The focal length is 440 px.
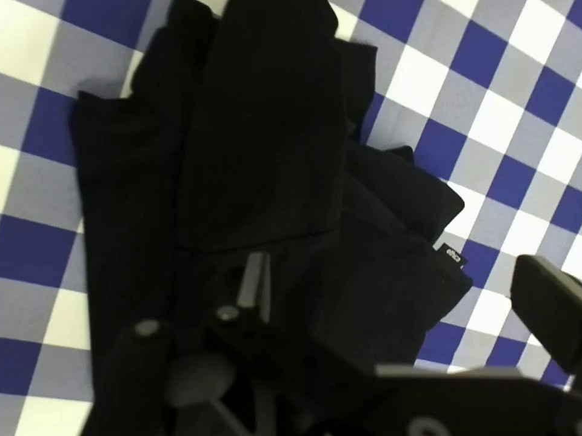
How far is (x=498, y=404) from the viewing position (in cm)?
8.6

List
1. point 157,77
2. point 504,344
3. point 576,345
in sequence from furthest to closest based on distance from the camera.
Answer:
point 504,344, point 157,77, point 576,345

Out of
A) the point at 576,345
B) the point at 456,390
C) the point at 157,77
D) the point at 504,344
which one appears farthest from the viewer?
the point at 504,344

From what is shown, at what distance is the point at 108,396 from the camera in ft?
0.29

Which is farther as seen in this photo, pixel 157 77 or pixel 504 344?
pixel 504 344

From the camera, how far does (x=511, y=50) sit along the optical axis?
361mm

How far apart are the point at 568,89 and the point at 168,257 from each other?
0.37m

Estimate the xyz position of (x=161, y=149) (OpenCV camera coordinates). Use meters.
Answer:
(-0.084, -0.044, 0.292)

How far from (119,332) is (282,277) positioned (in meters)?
0.12

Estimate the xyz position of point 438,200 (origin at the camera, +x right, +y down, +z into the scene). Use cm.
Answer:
(12.0, -1.5, 35.9)

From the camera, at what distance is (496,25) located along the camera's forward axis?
1.153 feet

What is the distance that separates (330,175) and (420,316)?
6.23 inches

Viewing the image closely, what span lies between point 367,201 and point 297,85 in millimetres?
100

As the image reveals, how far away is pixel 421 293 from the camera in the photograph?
0.38m

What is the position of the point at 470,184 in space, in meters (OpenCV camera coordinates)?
(0.154, -0.029, 0.378)

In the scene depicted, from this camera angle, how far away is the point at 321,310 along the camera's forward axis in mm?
335

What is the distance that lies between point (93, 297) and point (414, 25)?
303 millimetres

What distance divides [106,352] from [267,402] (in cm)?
26.0

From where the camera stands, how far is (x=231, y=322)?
0.11m

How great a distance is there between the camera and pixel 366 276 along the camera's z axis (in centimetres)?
35.3

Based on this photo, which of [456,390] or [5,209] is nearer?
[456,390]

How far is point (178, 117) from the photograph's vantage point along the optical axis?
28.8 cm
